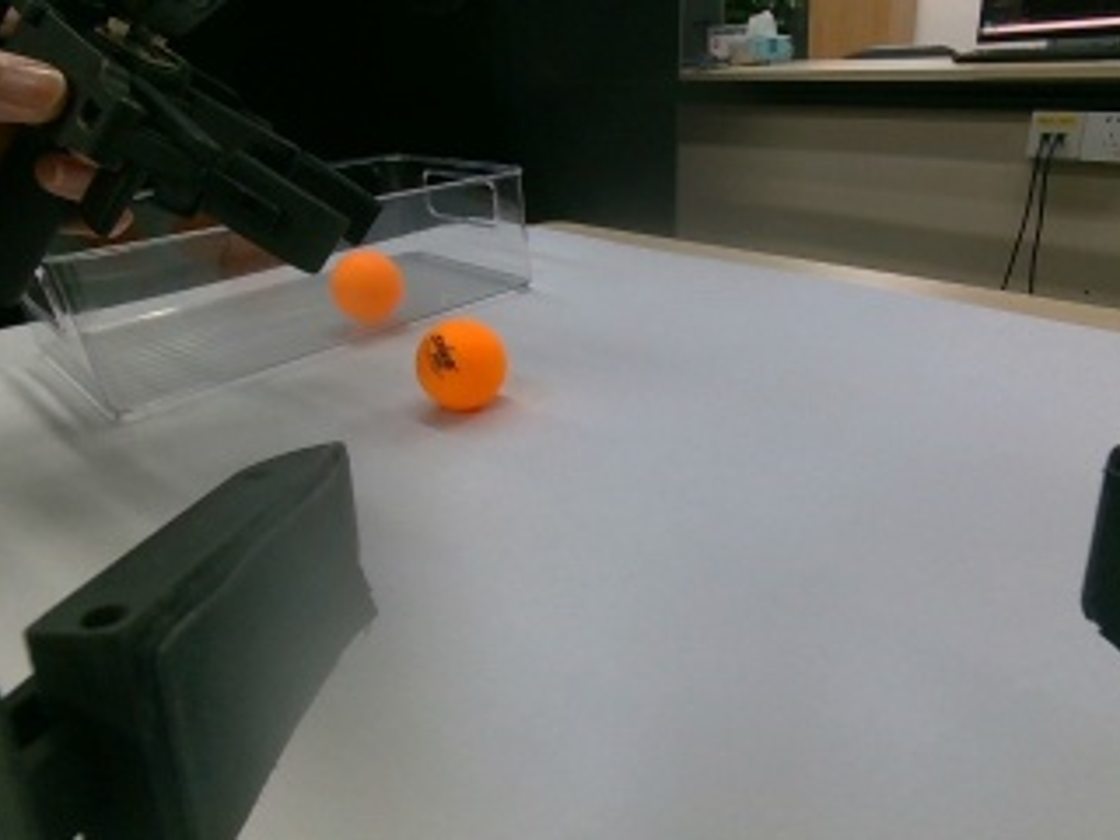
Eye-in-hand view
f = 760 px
(1) What's the orange ball located at (463,348)'s width? Give it in inches. Number only.
Solution: 1.5
(2) Depth to the box located at (169,313), please. Give it in inches. Number only.
Solution: 13.6
(3) Looking at this photo, what's the depth of the orange ball located at (463,348)? Give it in inches. Number only.
Solution: 12.7
(4) Not the pixel distance, the real one: how far is the box located at (169,313) from the orange ball located at (463,348)? Give it in inches. Number only.
Solution: 5.7
